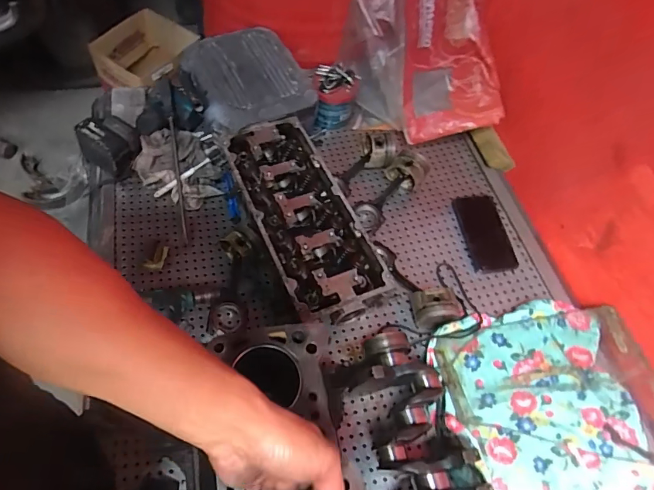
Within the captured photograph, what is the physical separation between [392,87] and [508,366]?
1.980 feet

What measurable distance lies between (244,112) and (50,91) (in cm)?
154.4

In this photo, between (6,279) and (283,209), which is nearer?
(6,279)

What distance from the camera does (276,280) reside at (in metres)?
0.738

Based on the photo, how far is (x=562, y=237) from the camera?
2.791 feet

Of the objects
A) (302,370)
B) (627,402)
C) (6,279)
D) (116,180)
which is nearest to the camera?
(6,279)

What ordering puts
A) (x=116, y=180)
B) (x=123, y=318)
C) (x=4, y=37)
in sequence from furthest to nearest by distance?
(x=4, y=37) → (x=116, y=180) → (x=123, y=318)

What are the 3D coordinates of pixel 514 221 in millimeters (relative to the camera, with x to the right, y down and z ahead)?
(354, -44, 874)

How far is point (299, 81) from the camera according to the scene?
849 mm

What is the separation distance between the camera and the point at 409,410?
602mm

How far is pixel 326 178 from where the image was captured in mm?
771

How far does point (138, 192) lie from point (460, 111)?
660mm

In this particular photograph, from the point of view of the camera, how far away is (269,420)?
306 millimetres

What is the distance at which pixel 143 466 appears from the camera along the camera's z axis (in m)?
0.566

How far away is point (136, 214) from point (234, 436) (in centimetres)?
60.3

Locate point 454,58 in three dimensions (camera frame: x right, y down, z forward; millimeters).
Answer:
(254, -382, 922)

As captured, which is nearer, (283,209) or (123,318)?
(123,318)

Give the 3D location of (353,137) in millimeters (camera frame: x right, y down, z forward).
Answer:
(53, -233, 941)

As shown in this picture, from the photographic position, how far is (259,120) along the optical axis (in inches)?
31.50

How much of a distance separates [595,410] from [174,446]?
2.052 ft

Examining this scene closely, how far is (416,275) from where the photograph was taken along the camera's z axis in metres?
0.803

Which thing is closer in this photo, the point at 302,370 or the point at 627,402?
the point at 302,370

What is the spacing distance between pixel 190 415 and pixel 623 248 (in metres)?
0.740
